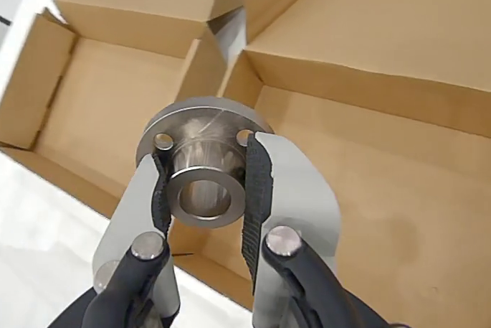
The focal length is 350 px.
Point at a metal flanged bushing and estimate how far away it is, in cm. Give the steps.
Position in the image: (208, 132)
Edges: (177, 218), (219, 98)
Apparent size = √((219 − 177)² + (218 − 98)²) = 127 px
True size ≈ 4.8 cm
Depth = focal length × true size ÷ apparent size = 350 × 4.8 ÷ 127 = 13.2 cm
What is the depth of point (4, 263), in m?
0.536
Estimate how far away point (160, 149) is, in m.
0.126
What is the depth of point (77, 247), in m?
0.472
